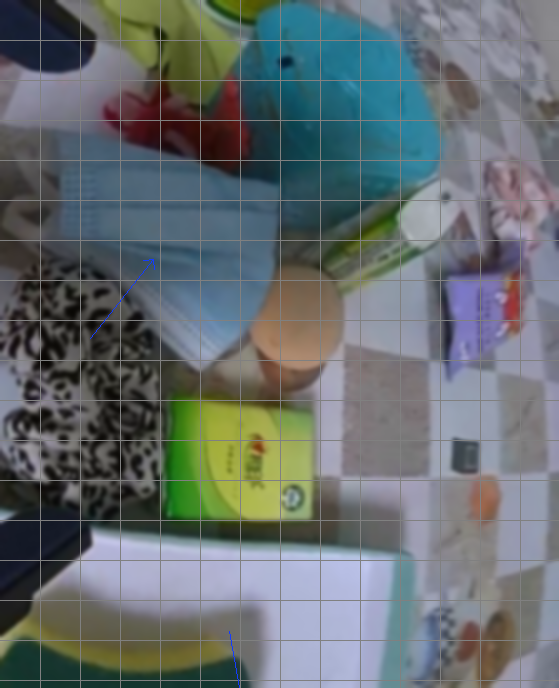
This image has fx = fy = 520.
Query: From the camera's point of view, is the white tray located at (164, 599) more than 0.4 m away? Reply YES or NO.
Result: NO
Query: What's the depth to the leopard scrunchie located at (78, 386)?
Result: 0.158 m
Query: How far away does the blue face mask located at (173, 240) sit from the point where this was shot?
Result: 0.165 m
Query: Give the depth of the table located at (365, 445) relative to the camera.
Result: 0.256 m
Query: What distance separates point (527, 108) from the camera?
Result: 0.458 m
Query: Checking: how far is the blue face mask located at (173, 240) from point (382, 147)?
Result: 0.086 m
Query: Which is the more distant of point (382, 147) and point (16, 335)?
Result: point (382, 147)
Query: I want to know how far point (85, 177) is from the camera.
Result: 0.142 m
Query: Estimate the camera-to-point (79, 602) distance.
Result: 0.171 m
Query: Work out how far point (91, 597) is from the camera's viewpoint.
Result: 0.173 m
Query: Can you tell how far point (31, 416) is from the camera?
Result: 0.162 m
